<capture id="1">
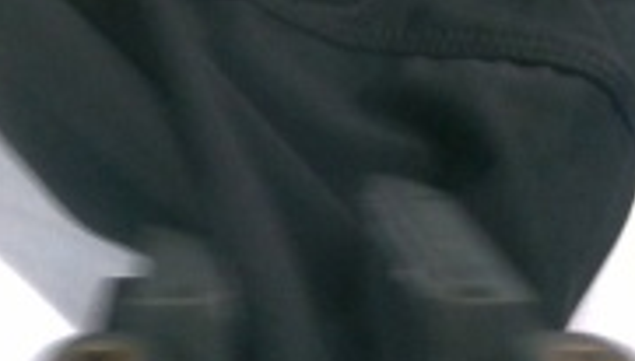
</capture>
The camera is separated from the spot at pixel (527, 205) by 11.7 cm.
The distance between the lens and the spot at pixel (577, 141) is 12.5 cm.
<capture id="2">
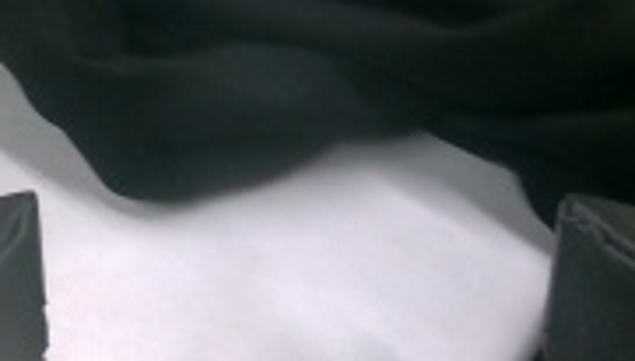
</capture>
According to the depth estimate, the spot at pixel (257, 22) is 17.2 cm from the camera.
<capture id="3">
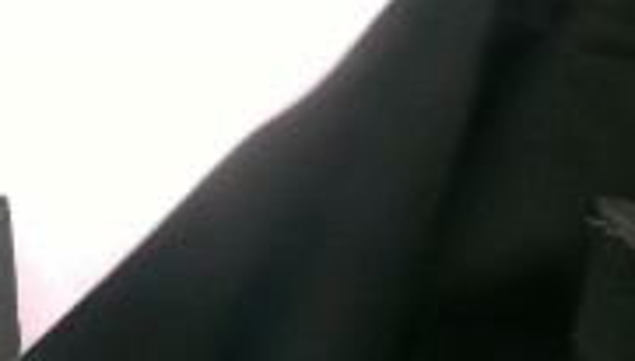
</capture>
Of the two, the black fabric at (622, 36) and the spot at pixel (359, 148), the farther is the black fabric at (622, 36).
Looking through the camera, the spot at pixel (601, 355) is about 9.4 cm away.
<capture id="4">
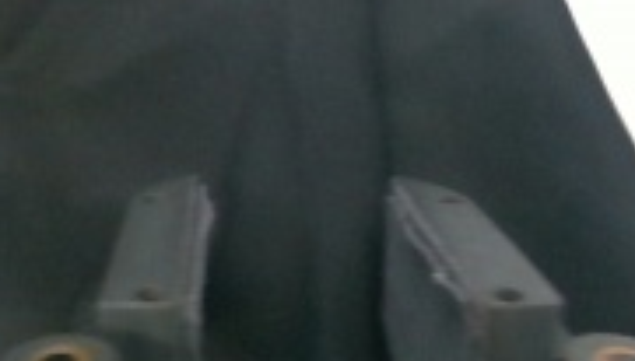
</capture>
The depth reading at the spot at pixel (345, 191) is 11.9 cm.
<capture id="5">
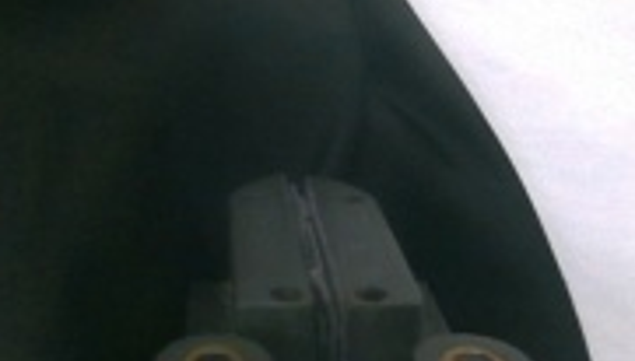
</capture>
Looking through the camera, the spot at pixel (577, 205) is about 12.5 cm away.
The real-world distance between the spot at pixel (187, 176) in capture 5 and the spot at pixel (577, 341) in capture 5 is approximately 6.6 cm.
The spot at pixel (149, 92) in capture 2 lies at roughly 15.7 cm from the camera.
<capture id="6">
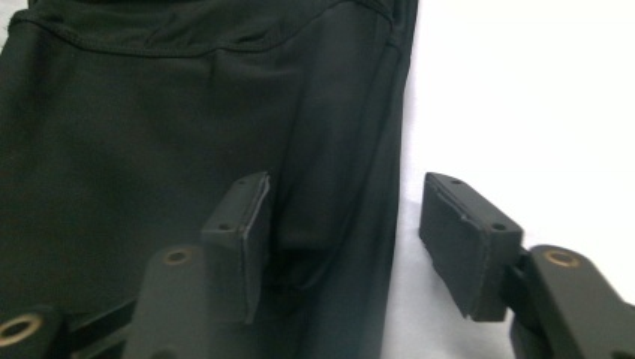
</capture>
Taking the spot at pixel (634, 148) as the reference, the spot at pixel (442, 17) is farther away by 4.1 cm.
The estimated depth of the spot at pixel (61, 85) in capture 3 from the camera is 15.4 cm.
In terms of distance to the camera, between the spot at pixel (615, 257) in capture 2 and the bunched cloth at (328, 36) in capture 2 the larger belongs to the bunched cloth at (328, 36) in capture 2.
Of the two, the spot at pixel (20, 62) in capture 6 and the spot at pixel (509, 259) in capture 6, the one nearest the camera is the spot at pixel (509, 259) in capture 6.
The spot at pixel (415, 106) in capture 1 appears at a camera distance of 12.4 cm.
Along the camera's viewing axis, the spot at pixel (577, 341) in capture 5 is 11.3 cm out.
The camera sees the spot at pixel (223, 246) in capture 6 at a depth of 6.9 cm.
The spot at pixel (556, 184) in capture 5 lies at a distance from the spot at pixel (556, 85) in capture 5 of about 2.4 cm.
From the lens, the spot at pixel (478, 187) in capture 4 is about 12.2 cm away.
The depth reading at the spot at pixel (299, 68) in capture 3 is 15.4 cm.
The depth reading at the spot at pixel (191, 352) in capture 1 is 7.5 cm.
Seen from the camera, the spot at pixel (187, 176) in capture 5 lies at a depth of 13.0 cm.
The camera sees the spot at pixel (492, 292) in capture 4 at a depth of 7.5 cm.
